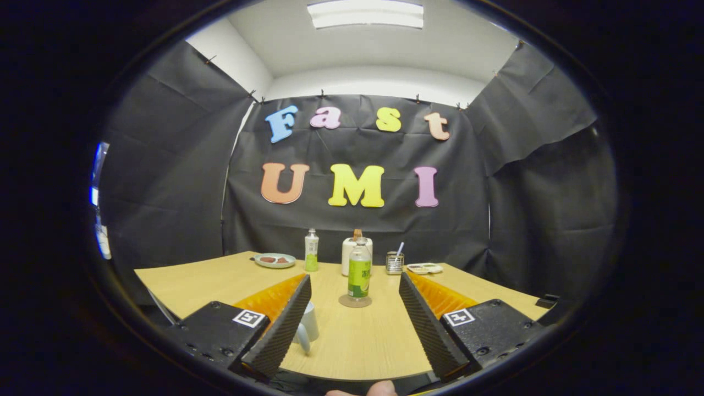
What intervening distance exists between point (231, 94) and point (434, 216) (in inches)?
71.67

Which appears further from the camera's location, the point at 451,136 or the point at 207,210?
the point at 451,136

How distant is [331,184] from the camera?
42.13 inches

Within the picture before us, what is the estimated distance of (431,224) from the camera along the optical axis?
3.283 feet

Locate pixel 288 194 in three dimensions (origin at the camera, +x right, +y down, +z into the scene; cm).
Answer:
(-42.1, -4.6, 103.5)

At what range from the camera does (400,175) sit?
107.6cm

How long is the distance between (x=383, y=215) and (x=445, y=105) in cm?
117.8

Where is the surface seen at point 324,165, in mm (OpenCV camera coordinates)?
(-207, -259, 1091)

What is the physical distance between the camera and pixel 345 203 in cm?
104.7

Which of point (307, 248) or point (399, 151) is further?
point (399, 151)

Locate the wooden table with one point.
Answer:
(209,281)

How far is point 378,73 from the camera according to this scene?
1.352 metres

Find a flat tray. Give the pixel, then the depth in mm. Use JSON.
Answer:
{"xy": [424, 268], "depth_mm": 720}

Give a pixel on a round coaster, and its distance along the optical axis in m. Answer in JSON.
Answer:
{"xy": [355, 300], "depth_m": 0.418}

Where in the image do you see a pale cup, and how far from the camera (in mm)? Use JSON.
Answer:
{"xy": [309, 323], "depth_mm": 218}

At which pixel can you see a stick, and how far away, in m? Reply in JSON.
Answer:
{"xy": [400, 248], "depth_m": 0.794}

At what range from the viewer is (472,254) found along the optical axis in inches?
35.42

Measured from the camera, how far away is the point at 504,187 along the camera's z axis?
2.540 feet

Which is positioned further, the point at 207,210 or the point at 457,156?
the point at 457,156

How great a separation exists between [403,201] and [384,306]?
0.759 meters

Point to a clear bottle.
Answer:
[359,270]

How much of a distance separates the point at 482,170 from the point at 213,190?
5.927 ft

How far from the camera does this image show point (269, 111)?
3.786 feet
